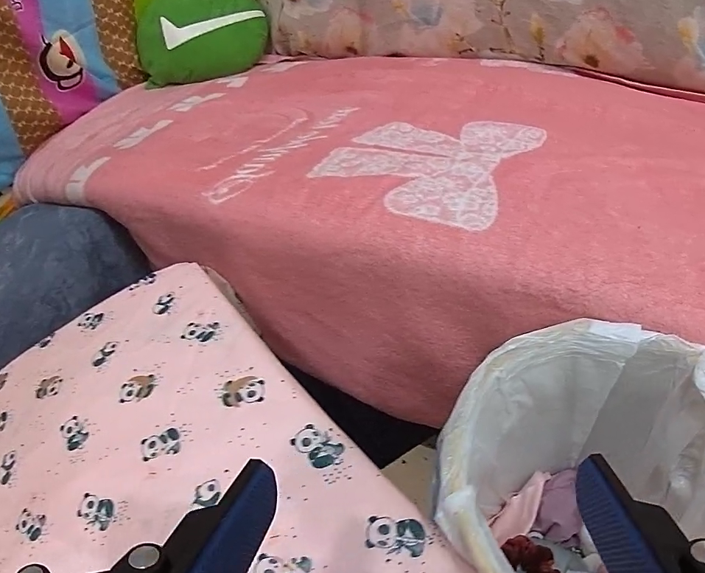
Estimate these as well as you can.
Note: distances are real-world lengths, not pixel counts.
So how far is point [515, 91] from point [530, 22]? No need to be exact. Don't use digits.
Answer:
twenty-four centimetres
How far from the camera would you say point [266, 105] is? No need to be exact. Don't use digits.
Answer:
seventy-four centimetres
How far is point [281, 339] from where the picture was taken? No need to be exact. Don't use digits.
Answer:
fifty-four centimetres
Say which is more distant from the camera: point [515, 91] or point [298, 38].
Answer:
point [298, 38]
Need the farther of point [530, 22] and point [583, 285] from the camera.
Answer:
point [530, 22]
